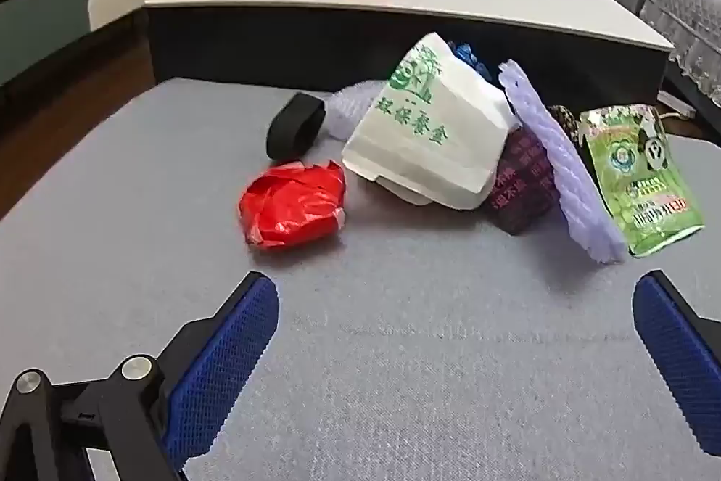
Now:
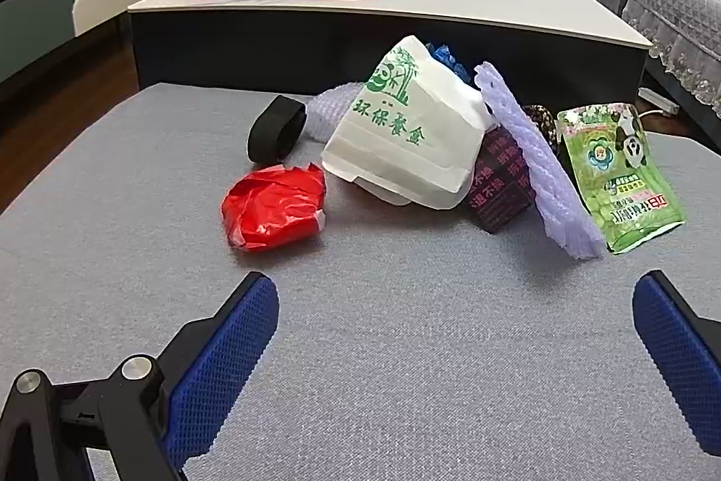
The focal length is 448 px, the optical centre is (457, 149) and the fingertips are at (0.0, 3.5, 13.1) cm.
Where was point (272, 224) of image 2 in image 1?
[291, 222]
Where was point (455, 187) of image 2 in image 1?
[477, 187]
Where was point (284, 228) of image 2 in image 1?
[303, 226]
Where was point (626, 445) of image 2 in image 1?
[644, 448]
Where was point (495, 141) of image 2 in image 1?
[518, 142]
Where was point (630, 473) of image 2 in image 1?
[647, 477]
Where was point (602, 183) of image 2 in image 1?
[624, 186]
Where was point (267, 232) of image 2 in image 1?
[285, 230]
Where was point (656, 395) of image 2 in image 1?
[672, 399]
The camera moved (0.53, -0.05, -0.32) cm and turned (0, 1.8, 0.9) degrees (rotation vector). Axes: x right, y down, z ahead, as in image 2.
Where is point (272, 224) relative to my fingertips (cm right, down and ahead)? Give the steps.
Same point in image 1: (291, 222)
Lens distortion: small
With the camera's turn undone = (291, 222) rotated by (0, -1.8, -0.9) degrees = (276, 226)
Disparity in x = 276 - 272 = 4 px, too small to triangulate
Estimated depth ≈ 25.0 cm
Right of the camera ≈ -11.1 cm
Down from the camera ≈ 4.5 cm
Offset = (right, down, depth) - fingertips = (-11.1, 4.5, 25.0) - (0.0, 3.5, 13.1) = (-11.1, 1.0, 11.9) cm
Would the fingertips close on that exact spot? no
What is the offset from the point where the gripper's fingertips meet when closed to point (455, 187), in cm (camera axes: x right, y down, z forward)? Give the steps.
Same point in image 1: (477, 187)
Lens distortion: small
With the camera's turn undone = (477, 187) rotated by (0, -1.8, -0.9) degrees = (464, 187)
Disparity in x = 464 - 455 = 9 px, too small to triangulate
Estimated depth ≈ 29.4 cm
Right of the camera = (x - centre x) × depth / focal length = (455 - 457) × 29.4 / 448 = -0.1 cm
Down from the camera = (y - centre y) × depth / focal length = (187 - 149) × 29.4 / 448 = 2.5 cm
Offset = (right, down, depth) - fingertips = (-0.1, 2.5, 29.4) - (0.0, 3.5, 13.1) = (-0.1, -1.0, 16.3) cm
Would the fingertips close on that exact spot? no
